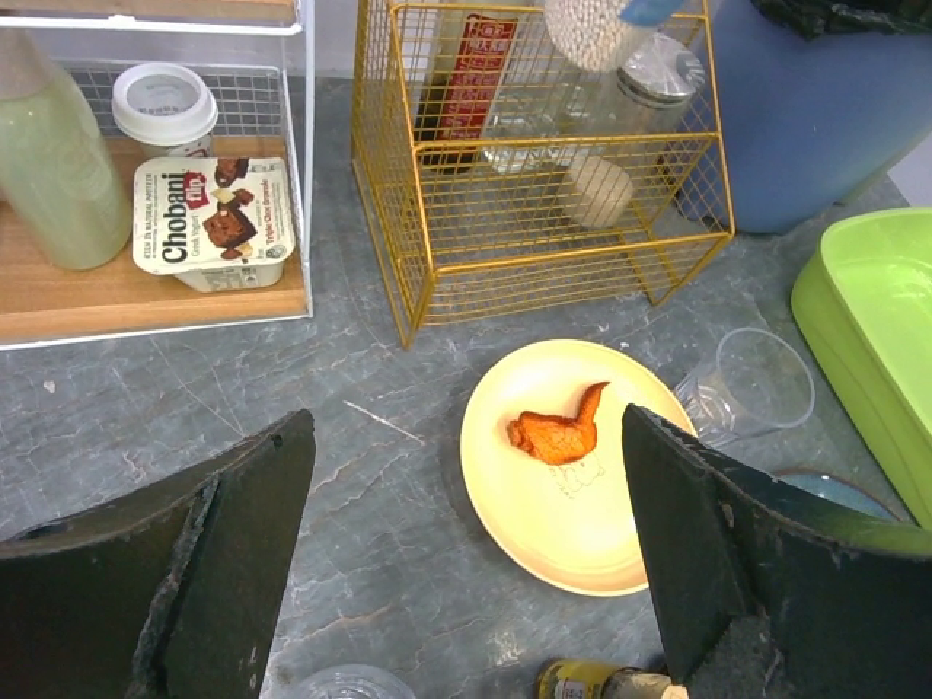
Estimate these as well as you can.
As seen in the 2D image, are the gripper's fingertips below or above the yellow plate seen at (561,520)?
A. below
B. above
B
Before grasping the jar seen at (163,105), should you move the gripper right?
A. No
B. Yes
A
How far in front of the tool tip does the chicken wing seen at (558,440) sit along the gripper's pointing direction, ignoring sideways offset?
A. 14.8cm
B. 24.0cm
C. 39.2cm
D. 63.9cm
A
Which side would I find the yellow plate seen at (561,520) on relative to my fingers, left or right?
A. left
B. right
B
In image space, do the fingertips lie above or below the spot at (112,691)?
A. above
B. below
A
